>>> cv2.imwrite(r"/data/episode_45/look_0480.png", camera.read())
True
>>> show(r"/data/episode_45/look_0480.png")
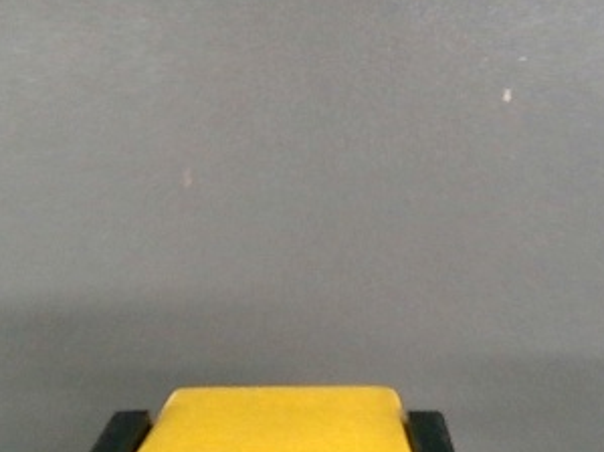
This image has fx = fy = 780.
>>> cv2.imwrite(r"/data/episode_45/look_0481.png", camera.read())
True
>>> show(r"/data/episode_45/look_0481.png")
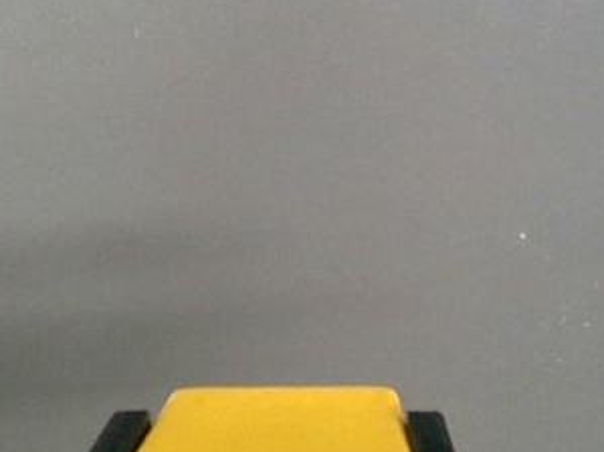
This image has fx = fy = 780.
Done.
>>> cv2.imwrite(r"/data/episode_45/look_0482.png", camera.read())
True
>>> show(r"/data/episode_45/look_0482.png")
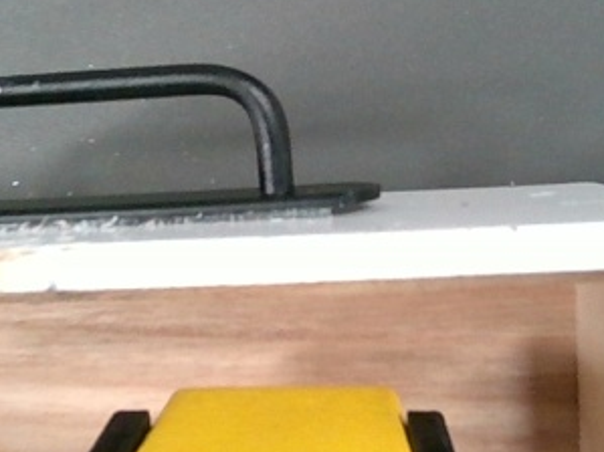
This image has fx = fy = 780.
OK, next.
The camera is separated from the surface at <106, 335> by 23 cm.
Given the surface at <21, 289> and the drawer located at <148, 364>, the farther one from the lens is the drawer located at <148, 364>.
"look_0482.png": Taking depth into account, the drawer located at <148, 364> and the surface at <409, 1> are 18 cm apart.
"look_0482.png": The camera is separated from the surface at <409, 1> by 32 cm.
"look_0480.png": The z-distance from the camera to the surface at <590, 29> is 29 cm.
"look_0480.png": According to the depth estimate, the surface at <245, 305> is 30 cm from the camera.
